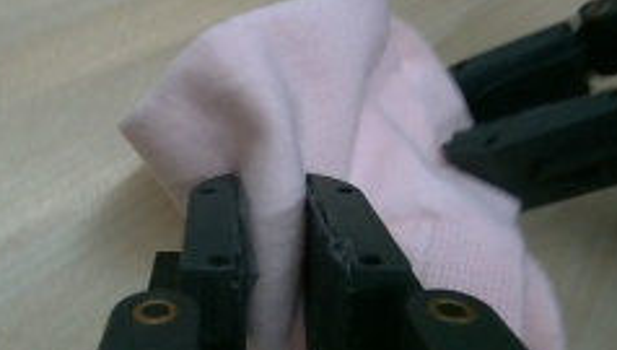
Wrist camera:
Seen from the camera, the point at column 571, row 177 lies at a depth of 0.14 m.
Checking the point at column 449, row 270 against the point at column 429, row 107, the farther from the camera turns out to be the point at column 429, row 107.
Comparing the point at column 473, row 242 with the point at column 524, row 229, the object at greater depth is the point at column 524, row 229.
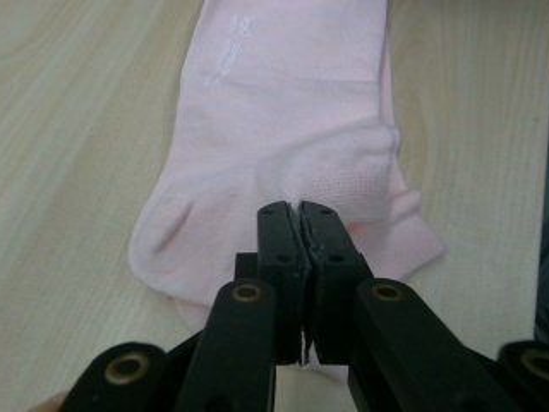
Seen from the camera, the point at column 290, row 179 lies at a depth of 0.11 m.
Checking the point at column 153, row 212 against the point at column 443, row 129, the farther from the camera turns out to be the point at column 443, row 129.
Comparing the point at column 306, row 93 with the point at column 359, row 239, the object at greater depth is the point at column 306, row 93.
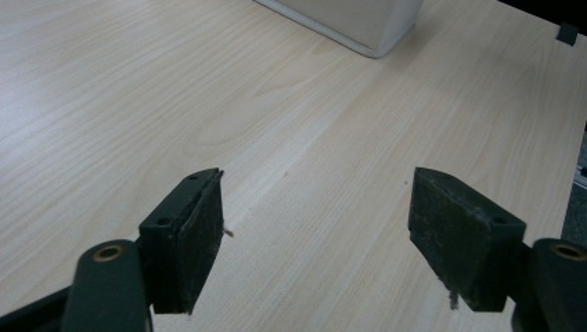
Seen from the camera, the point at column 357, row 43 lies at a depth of 0.31 m.
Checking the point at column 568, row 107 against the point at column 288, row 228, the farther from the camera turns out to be the point at column 568, row 107.
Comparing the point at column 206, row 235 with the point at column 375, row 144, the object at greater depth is the point at column 375, row 144.
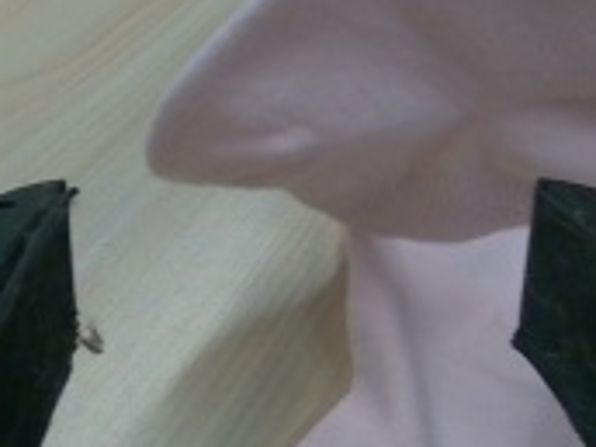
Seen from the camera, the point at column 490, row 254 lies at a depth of 0.19 m.
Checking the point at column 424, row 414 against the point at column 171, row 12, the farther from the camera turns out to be the point at column 171, row 12.
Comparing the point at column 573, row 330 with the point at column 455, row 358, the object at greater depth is the point at column 455, row 358.
